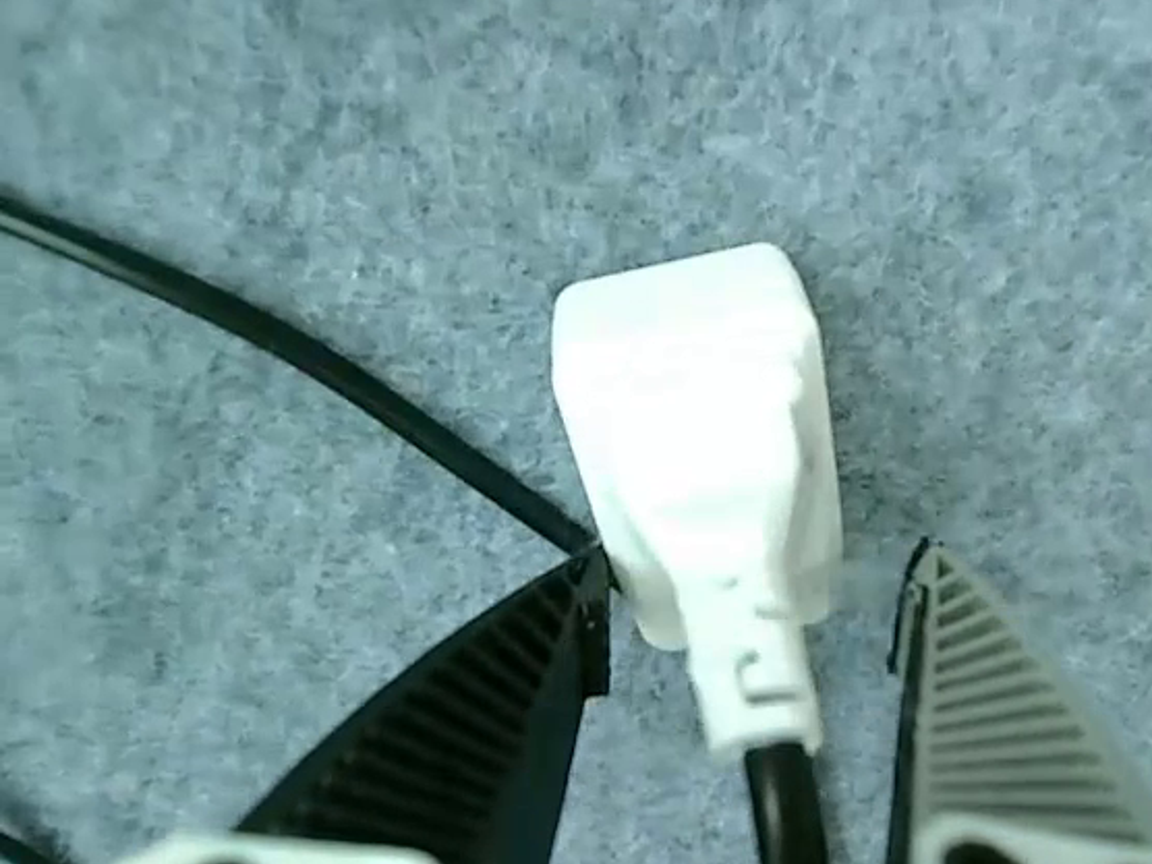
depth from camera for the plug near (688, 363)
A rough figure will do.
About 11 centimeters.
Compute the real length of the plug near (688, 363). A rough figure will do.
About 6 centimeters.
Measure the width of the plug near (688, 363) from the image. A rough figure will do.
About 3 centimeters.
